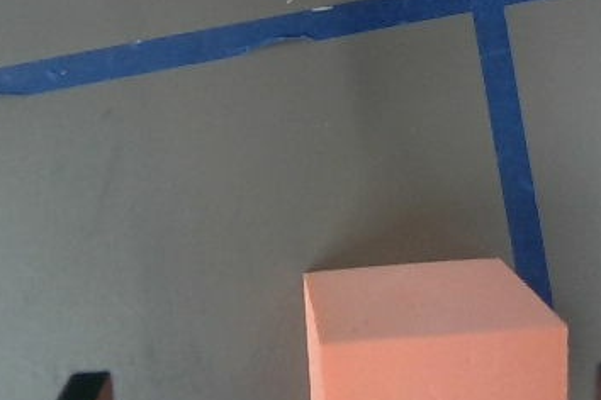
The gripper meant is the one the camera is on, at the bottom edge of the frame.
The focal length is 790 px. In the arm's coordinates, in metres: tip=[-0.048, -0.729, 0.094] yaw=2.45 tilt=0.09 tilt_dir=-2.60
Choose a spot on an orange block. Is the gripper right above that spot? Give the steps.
Orange block: pixel (435, 358)
Where the gripper would land: (339, 346)
Error right in the image ≈ 0.022 m
Error up in the image ≈ -0.004 m
Image right, in the arm's axes = (cos(yaw), sin(yaw)) = (cos(2.45), sin(2.45)) = (-0.770, 0.638)
Image up, in the arm's axes = (-sin(yaw), cos(yaw)) = (-0.638, -0.770)
Move = error right * image right + error up * image up = 0.022 * (-0.770, 0.638) + (-0.004) * (-0.638, -0.770) = (-0.014, 0.017) m
New position = tip + move = (-0.048, -0.729) + (-0.014, 0.017) = (-0.062, -0.712) m
Length of the move = sqrt((-0.014)^2 + 0.017^2) = 0.022 m
Lined up (within 0.02 m)? 0.022 >= 0.02, so no
